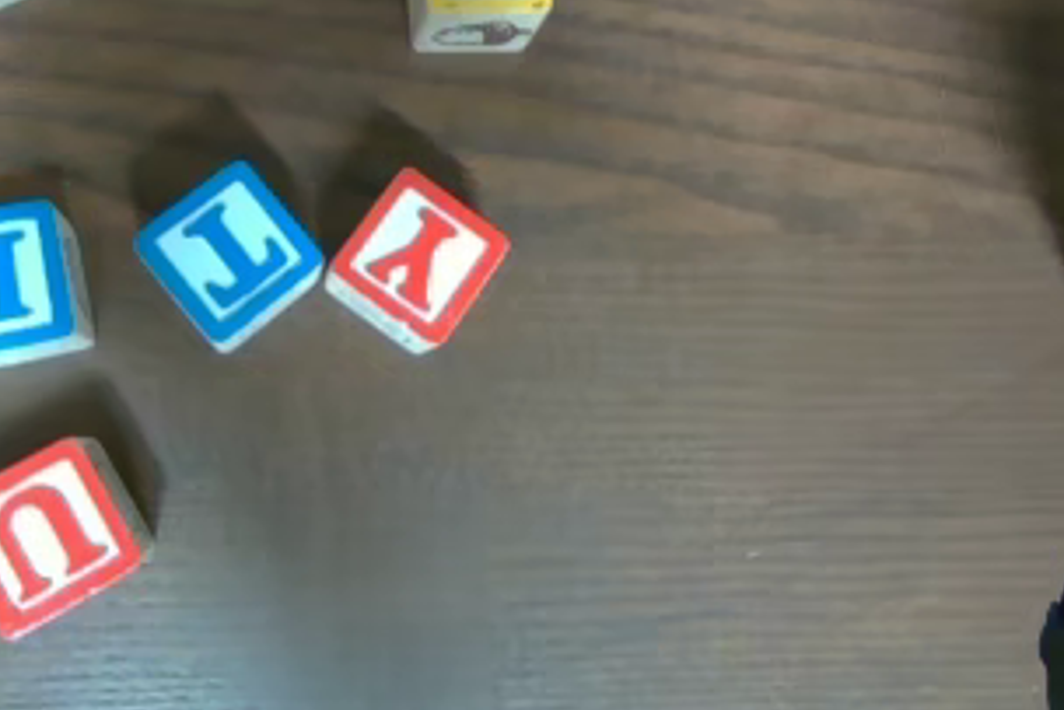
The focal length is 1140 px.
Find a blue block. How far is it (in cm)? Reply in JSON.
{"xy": [229, 253], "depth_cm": 24.5}
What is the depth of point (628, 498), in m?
0.284
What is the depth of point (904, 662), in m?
0.290
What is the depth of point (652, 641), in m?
0.279
